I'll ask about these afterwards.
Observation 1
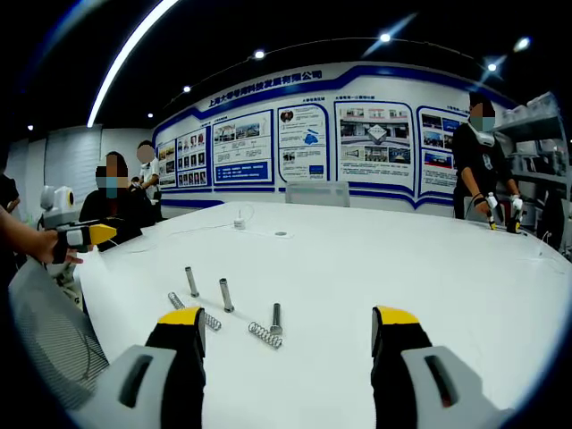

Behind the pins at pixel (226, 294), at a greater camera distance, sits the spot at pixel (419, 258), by 0.15 m.
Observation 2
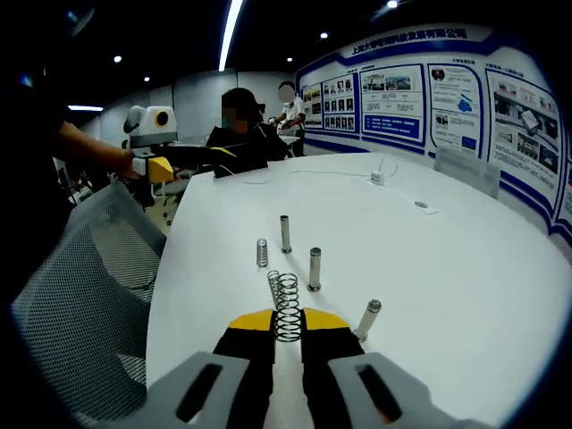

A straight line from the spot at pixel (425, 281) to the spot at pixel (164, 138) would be 0.44 m long.
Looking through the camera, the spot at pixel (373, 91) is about 2.08 m away.
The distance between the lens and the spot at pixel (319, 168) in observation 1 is 2.22 m.
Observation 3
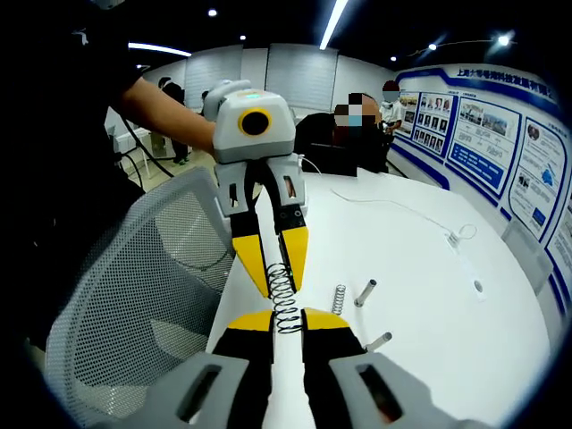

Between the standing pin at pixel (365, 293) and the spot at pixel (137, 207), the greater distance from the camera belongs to the standing pin at pixel (365, 293).
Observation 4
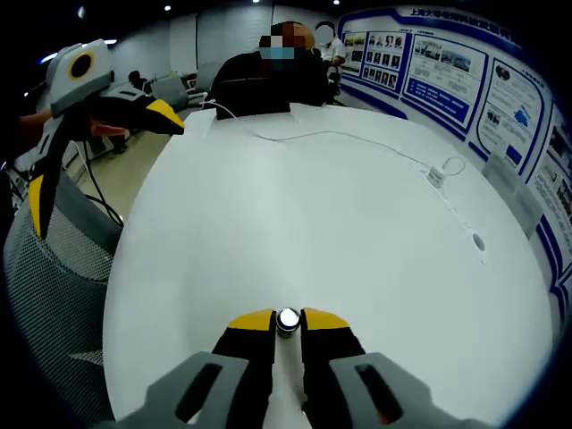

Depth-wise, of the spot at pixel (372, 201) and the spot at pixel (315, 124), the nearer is the spot at pixel (372, 201).
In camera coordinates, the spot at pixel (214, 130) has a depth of 0.41 m.
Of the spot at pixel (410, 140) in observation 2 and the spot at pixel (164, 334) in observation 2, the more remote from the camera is the spot at pixel (410, 140) in observation 2.
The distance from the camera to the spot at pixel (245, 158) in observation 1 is 2.61 m.
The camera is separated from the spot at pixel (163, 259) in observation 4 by 0.18 m.
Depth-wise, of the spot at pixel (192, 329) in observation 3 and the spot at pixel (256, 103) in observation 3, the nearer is the spot at pixel (256, 103) in observation 3.
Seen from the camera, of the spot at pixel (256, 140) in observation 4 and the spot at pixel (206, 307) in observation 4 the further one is the spot at pixel (256, 140) in observation 4.
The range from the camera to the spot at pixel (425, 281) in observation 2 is 0.20 m.
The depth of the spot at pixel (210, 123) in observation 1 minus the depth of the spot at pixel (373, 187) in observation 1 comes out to 0.71 m.
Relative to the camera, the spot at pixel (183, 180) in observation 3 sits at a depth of 0.27 m.
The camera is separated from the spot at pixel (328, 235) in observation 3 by 0.40 m.
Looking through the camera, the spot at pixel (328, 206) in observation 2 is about 0.42 m away.
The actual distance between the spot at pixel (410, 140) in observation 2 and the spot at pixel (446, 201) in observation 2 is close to 2.01 m.
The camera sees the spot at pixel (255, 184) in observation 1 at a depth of 2.66 m.
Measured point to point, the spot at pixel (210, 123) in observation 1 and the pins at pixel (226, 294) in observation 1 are 3.30 m apart.
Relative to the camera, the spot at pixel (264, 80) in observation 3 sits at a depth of 3.62 m.
